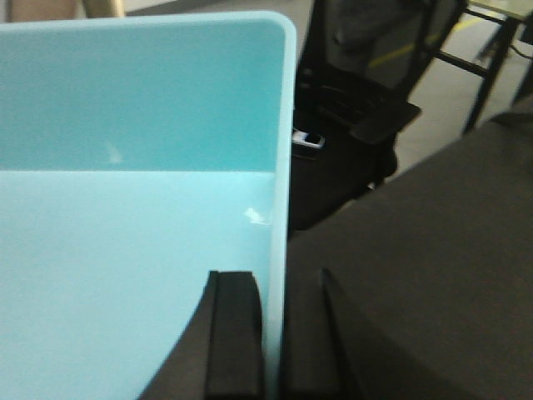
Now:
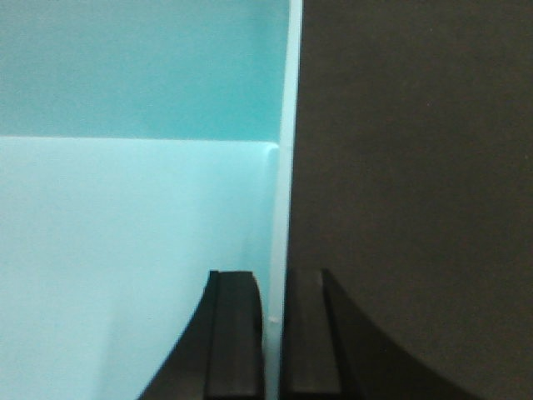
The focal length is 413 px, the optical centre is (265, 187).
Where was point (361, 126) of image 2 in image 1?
[351, 250]
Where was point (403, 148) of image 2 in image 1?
[391, 278]
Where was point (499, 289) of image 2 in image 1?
out of view
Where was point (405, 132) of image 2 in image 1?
[394, 261]
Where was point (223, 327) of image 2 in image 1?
on the gripper
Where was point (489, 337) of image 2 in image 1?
out of view
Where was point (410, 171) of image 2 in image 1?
[397, 302]
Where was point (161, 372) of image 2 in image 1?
on the gripper
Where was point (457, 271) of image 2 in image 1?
out of view
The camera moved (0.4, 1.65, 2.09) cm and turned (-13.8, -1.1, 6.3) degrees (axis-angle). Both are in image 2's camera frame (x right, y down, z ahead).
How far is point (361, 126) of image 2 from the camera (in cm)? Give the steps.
Match in image 1: (351, 250)
Lens distortion: small
With the camera's turn undone = (351, 250) rotated by (13.8, 1.1, -6.3) degrees = (360, 140)
Disparity in y = 140 - 126 = 14 px
Pixels from centre = 140 - 187 = -47 px
Depth = (focal length * move down - pixels from centre * move ahead) / disparity = (413 * 1.65 - (-47) * 2.09) / 14 = (681.45 - (-98.23)) / 14 = 779.68 / 14 = 55.7 cm
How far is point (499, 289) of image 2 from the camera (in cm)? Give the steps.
Match in image 1: out of view, so can't triangulate
Estimated depth: about 41.1 cm
